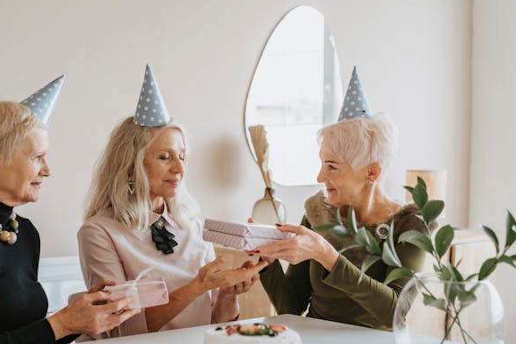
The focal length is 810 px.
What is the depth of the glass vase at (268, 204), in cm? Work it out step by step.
Endpoints: (268, 187), (268, 225)
Real size: about 17.4 cm
Size in the image = 225 - 187 = 38 px
Distance from the camera = focal length * real size / size in the image = 810 * 17.4 / 38 = 370.9 cm
